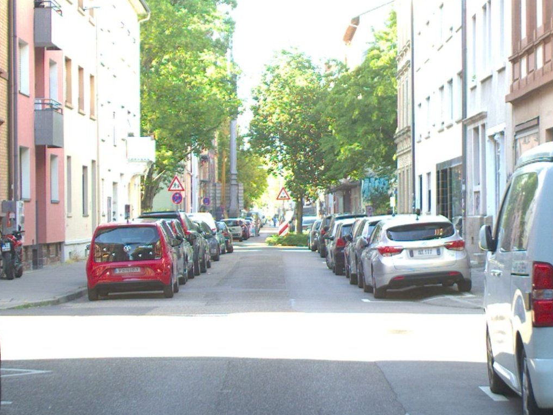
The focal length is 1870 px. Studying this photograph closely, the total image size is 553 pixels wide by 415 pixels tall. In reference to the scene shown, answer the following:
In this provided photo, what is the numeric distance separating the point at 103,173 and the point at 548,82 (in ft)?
90.9

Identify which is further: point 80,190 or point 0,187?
point 80,190

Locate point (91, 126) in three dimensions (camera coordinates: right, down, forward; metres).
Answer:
(-5.94, -2.59, 60.20)

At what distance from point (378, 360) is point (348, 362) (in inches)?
19.5

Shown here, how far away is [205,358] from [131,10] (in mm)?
57667

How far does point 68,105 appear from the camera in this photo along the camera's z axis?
53.5 m

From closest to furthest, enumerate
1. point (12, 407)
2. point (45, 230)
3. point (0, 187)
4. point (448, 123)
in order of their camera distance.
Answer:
point (12, 407) → point (0, 187) → point (45, 230) → point (448, 123)

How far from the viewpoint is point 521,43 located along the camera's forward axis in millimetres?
45762

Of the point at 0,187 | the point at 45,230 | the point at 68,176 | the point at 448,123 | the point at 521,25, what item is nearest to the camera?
the point at 0,187

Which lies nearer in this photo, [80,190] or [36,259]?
[36,259]

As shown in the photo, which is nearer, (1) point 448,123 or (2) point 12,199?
(2) point 12,199

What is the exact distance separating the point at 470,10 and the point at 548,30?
17121 mm

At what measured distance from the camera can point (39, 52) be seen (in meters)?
49.3

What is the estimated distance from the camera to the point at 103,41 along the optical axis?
63490mm

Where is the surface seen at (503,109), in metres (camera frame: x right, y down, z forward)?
(5.84, -2.51, 48.21)

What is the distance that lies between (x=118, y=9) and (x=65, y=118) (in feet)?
58.5

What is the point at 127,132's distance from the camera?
239 feet

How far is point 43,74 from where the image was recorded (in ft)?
162

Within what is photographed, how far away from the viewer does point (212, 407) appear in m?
14.3

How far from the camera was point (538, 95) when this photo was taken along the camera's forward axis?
41158mm

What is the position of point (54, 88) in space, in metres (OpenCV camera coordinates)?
(-6.20, -3.30, 52.49)

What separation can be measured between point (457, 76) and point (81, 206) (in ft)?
45.8

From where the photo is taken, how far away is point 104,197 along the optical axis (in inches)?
2526
